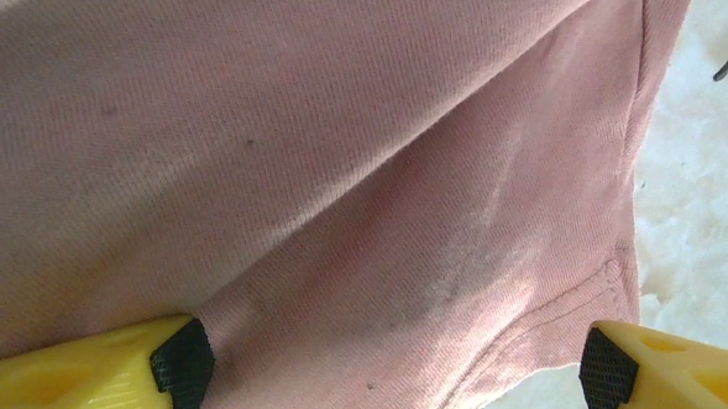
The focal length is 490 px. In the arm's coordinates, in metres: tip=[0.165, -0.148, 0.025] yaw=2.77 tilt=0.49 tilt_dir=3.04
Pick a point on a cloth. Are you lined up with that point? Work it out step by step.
Cloth: at (371, 111)
Going straight down, the gripper lands at: (370, 314)
Gap right in the image ≈ 0.002 m
Gap up in the image ≈ 0.043 m
Image right, in the arm's axes = (cos(yaw), sin(yaw)) = (cos(2.77), sin(2.77)) = (-0.932, 0.363)
Image up, in the arm's axes = (-sin(yaw), cos(yaw)) = (-0.363, -0.932)
Move = gap right × image right + gap up × image up = 0.002 × (-0.932, 0.363) + 0.043 × (-0.363, -0.932) = (-0.017, -0.039) m
Goal = tip + move = (0.165, -0.148) + (-0.017, -0.039) = (0.148, -0.187) m
Length of the move = √((-0.017)² + (-0.039)²) = 0.043 m
Lined up (within 0.02 m)? 0.043 ≥ 0.02, so no
